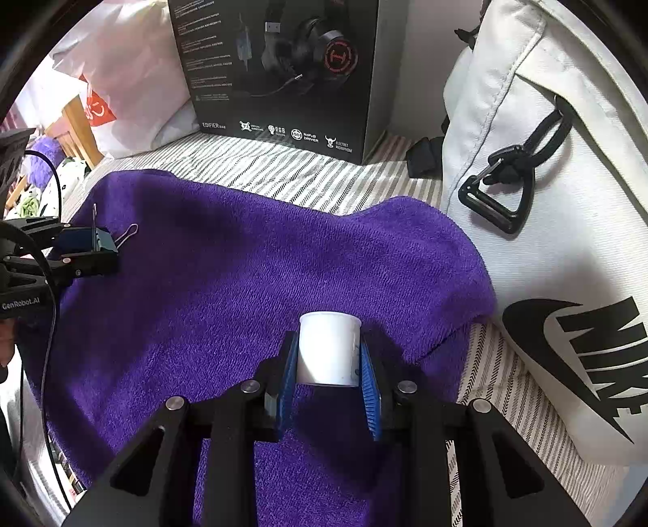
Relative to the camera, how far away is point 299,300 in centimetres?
13.8

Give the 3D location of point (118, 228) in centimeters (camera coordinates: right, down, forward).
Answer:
(-19.6, -4.5, 16.7)

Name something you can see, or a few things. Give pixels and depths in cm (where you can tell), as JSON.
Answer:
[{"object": "small white cup", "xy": [328, 349], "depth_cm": 10.0}, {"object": "white backpack", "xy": [547, 243]}]

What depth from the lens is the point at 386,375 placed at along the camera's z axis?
81 millimetres

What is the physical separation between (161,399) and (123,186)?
0.188 m

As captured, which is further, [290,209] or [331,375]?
[290,209]

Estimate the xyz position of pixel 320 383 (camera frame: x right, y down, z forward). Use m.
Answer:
(-0.004, 0.043, 0.095)

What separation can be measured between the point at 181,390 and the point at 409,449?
0.401 feet

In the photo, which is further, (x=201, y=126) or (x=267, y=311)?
(x=201, y=126)

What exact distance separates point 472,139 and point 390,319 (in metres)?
0.102

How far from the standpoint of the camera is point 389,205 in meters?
0.137

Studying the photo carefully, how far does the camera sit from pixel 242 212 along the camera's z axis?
139 mm

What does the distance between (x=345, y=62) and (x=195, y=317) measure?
19.8 centimetres

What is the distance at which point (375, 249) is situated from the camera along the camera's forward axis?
0.403 ft

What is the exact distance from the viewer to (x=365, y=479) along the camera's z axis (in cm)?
9.2

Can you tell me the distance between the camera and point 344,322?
0.346ft

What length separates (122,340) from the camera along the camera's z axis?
122mm

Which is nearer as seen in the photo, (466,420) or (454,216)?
(466,420)
